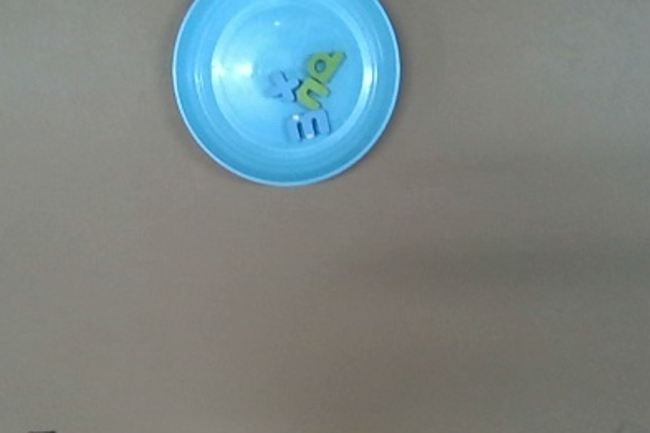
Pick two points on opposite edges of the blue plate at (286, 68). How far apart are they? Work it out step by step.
Real span ~ 20.1 cm
Edge pixels: (172, 69), (401, 69)
Span in pixels = 401 - 172 = 229 px
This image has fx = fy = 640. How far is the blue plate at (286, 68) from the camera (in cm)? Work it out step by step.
Distance = focal length * real span / span in pixels = 640 * 20.1 / 229 = 56.2 cm
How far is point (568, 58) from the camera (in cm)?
58.1
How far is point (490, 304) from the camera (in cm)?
62.7
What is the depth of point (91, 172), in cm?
60.5
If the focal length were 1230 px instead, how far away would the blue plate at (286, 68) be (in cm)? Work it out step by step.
Distance = focal length * real span / span in pixels = 1230 * 20.1 / 229 = 108.0 cm
